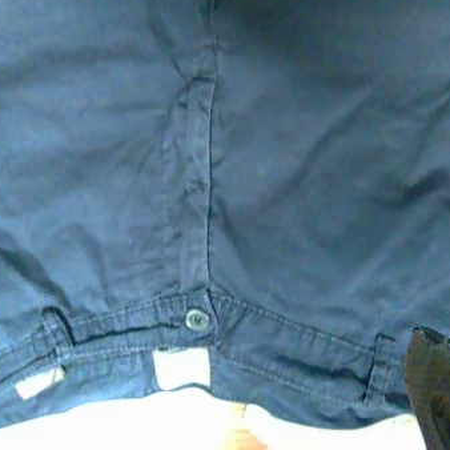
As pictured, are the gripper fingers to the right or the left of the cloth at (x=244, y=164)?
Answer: left
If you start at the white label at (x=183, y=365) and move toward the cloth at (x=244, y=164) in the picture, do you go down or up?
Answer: up
